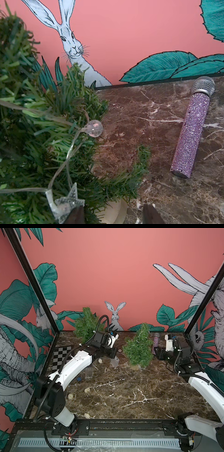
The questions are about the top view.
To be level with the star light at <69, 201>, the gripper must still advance 0.021 meters.
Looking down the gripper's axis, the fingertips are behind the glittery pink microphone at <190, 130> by 0.224 meters.
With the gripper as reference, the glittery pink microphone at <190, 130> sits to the right.
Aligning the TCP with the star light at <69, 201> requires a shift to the left.
